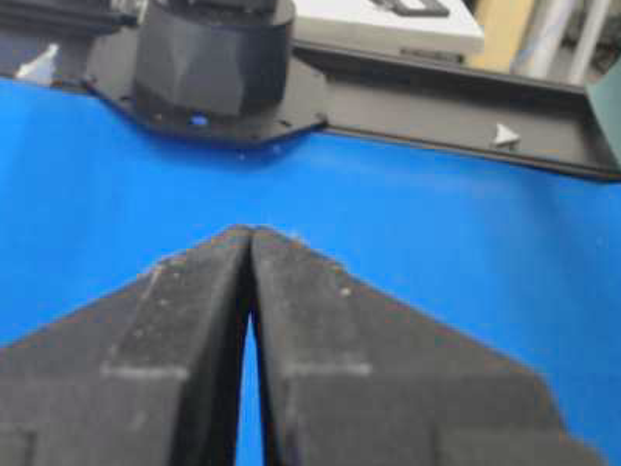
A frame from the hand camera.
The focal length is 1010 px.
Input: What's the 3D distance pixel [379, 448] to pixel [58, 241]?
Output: 58.7 centimeters.
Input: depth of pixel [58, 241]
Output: 64.2 centimeters.
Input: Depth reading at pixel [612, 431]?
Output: 61.7 centimeters.
